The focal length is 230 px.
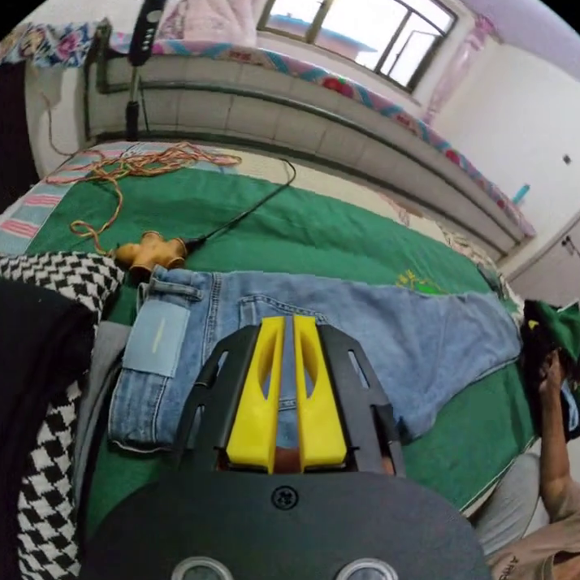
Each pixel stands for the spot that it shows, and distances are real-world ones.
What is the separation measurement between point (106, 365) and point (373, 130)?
1650mm

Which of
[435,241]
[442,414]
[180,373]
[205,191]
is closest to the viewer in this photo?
[180,373]

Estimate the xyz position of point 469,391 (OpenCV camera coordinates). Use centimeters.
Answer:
(49.8, 26.1, 46.8)

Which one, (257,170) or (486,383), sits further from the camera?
(257,170)

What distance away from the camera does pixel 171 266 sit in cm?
39.7

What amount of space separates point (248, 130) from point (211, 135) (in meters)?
0.215

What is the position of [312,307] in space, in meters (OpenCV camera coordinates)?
(0.043, 0.033, 0.441)

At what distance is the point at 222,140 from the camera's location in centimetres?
115.8

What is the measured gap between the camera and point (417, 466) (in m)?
0.304

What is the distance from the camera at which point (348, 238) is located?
66.2cm

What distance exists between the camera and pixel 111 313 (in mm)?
329

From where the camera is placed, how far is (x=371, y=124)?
1.176 metres

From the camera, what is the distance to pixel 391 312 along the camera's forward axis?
510 millimetres

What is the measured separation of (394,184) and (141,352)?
1.838 metres

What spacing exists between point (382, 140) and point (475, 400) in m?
1.508

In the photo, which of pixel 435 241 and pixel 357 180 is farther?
pixel 357 180

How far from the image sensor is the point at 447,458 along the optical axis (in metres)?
0.328

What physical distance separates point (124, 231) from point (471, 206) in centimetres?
249.3

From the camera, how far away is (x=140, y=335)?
26.2 cm

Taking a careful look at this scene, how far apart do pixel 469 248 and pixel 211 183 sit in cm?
144.1

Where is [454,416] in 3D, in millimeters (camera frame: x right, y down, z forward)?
(398, 287, 405)

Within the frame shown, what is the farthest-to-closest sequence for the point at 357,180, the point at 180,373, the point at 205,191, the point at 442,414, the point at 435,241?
the point at 357,180
the point at 435,241
the point at 205,191
the point at 442,414
the point at 180,373

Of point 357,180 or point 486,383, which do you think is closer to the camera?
point 486,383
